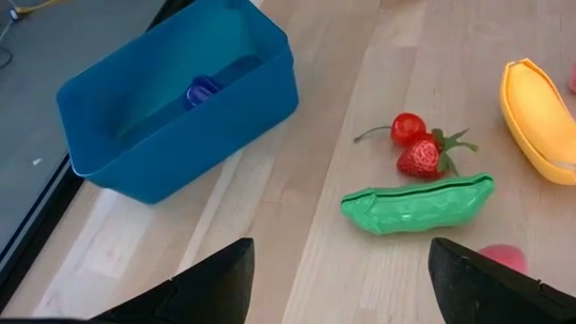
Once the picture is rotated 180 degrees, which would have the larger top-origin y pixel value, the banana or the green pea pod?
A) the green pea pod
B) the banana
B
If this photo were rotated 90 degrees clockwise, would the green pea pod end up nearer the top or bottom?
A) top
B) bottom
B
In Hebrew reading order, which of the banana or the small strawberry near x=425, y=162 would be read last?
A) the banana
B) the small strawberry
B
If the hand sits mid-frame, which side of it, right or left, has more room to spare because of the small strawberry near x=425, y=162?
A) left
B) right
A
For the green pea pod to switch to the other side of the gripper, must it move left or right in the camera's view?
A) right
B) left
B
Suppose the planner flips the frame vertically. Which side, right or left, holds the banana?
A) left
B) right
B
